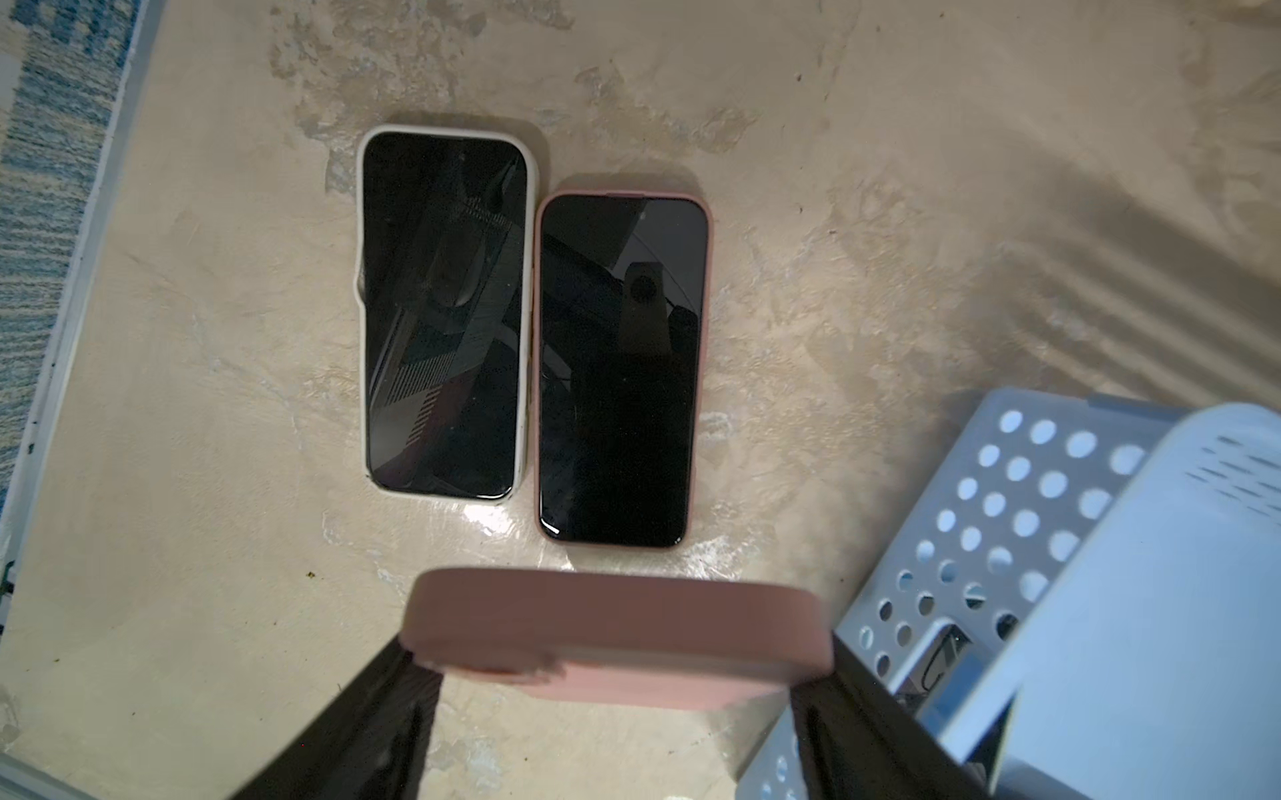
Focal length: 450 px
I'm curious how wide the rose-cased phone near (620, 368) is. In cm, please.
6.9
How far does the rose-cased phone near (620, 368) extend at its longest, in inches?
5.7
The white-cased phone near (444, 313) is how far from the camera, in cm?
19.4
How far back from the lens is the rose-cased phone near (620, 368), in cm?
19.3
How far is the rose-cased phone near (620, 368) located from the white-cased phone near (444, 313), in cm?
7.9
